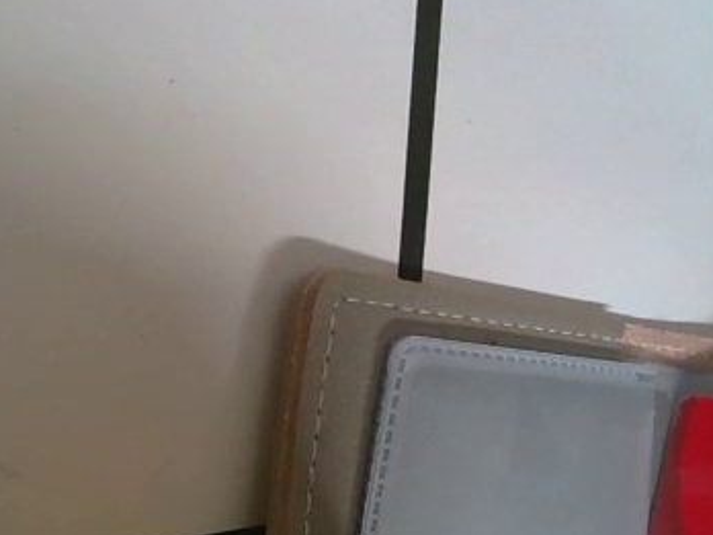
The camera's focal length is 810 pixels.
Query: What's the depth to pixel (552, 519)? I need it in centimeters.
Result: 11.3 cm from the camera.
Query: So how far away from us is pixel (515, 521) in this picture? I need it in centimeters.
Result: It's roughly 10.9 cm from the lens.
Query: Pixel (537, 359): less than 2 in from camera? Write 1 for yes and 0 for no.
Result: 0
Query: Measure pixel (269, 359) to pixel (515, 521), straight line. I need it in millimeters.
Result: About 43 mm.
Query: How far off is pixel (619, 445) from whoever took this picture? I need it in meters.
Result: Maybe 0.120 m.
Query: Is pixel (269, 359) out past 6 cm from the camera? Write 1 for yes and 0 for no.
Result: 1
